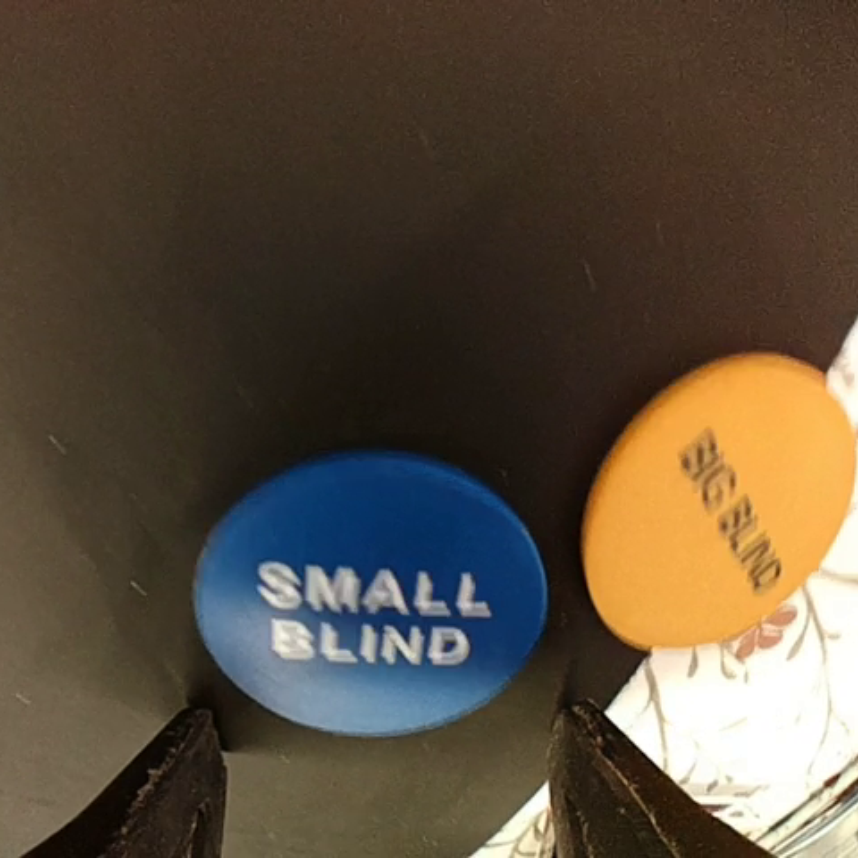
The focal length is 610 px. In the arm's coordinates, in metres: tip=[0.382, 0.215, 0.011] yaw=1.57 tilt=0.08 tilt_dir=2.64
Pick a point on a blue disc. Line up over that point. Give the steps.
Blue disc: at (372, 581)
Where the gripper would land: (386, 734)
Gap right in the image ≈ -0.001 m
Gap up in the image ≈ 0.036 m
Image right, in the arm's axes = (cos(yaw), sin(yaw)) = (cos(1.57), sin(1.57)) = (0.001, 1.000)
Image up, in the arm's axes = (-sin(yaw), cos(yaw)) = (-1.000, 0.001)
Move = gap right * image right + gap up * image up = -0.001 * (0.001, 1.000) + 0.036 * (-1.000, 0.001) = (-0.036, -0.001) m
New position = tip + move = (0.382, 0.215) + (-0.036, -0.001) = (0.346, 0.214) m
Distance to move = sqrt((-0.036)^2 + (-0.001)^2) = 0.036 m
Lined up before moving (within 0.02 m)? 0.036 >= 0.02, so no
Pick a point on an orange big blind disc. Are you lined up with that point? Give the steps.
Orange big blind disc: at (723, 492)
Where the gripper would land: (386, 734)
Gap right in the image ≈ 0.048 m
Gap up in the image ≈ 0.045 m
Image right, in the arm's axes = (cos(yaw), sin(yaw)) = (cos(1.57), sin(1.57)) = (0.001, 1.000)
Image up, in the arm's axes = (-sin(yaw), cos(yaw)) = (-1.000, 0.001)
Move = gap right * image right + gap up * image up = 0.048 * (0.001, 1.000) + 0.045 * (-1.000, 0.001) = (-0.045, 0.048) m
New position = tip + move = (0.382, 0.215) + (-0.045, 0.048) = (0.337, 0.263) m
Distance to move = sqrt((-0.045)^2 + 0.048^2) = 0.066 m
Lined up (within 0.02 m)? 0.066 >= 0.02, so no
